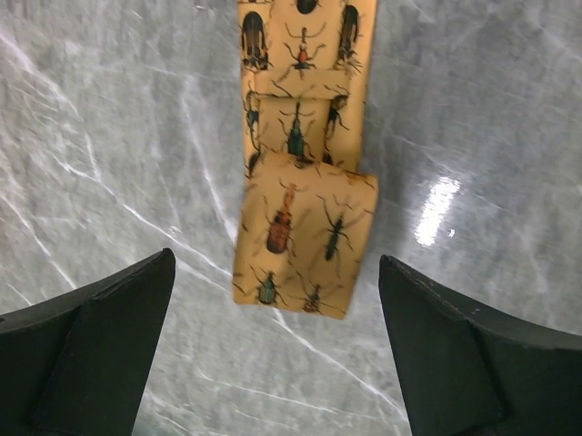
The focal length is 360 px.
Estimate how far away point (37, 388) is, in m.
0.07
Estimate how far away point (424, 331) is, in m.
0.10
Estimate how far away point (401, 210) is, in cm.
19.3
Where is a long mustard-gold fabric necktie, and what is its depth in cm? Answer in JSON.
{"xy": [307, 211], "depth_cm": 14.1}
